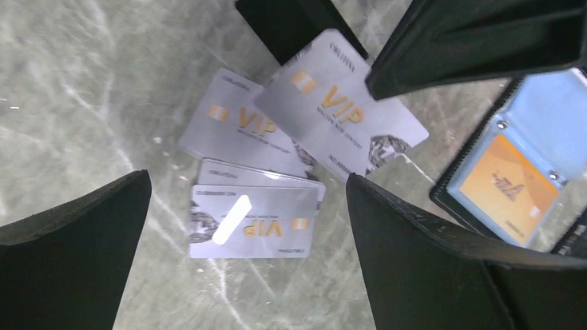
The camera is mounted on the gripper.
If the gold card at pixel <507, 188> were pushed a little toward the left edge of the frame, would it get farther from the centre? no
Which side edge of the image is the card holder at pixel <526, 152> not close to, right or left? left
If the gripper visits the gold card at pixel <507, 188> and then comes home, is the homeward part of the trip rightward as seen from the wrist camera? no
